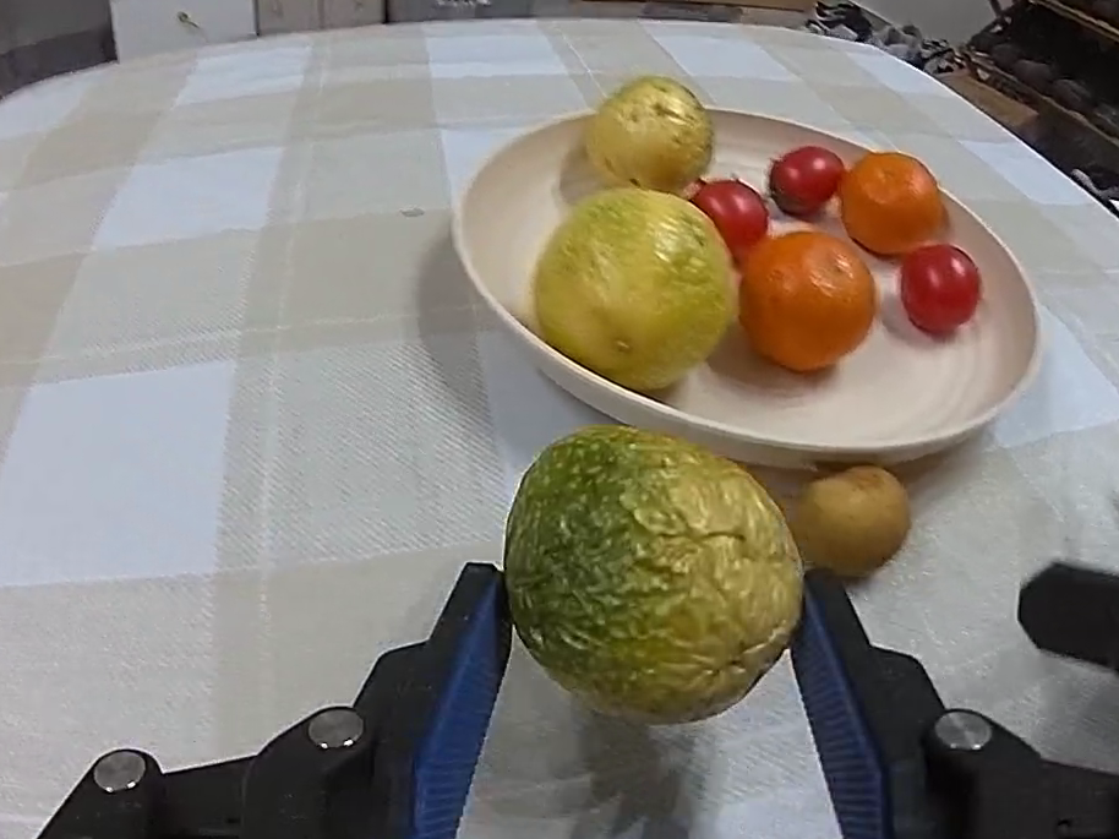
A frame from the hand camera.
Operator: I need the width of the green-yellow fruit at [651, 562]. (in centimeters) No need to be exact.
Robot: Around 5 cm, I'd say.
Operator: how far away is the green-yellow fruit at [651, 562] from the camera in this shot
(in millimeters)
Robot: I'd estimate 101 mm.
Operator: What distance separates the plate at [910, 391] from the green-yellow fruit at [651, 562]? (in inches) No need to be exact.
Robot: About 6 in apart.
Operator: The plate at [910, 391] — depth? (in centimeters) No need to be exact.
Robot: Maybe 23 cm.
